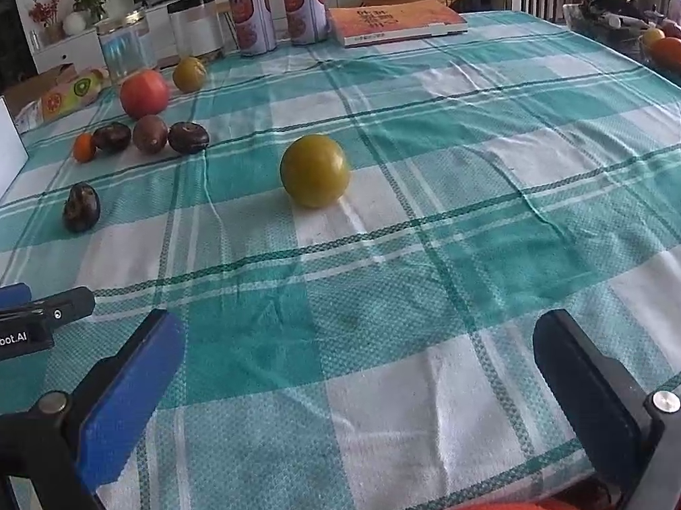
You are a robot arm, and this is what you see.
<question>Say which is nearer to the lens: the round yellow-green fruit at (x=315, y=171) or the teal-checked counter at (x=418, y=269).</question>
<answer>The teal-checked counter</answer>
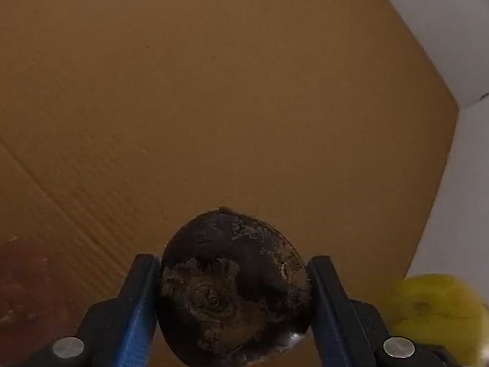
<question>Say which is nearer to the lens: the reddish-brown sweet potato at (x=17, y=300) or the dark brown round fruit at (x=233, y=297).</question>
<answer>The dark brown round fruit</answer>
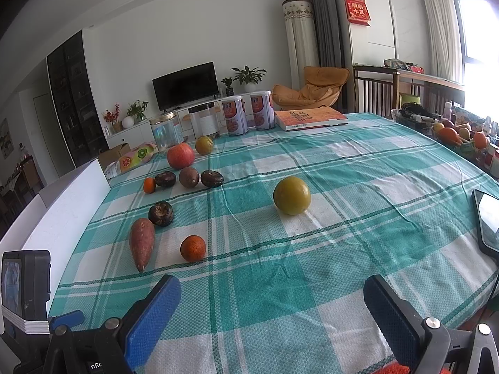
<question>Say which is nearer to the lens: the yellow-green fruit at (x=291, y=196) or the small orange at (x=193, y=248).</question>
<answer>The small orange</answer>
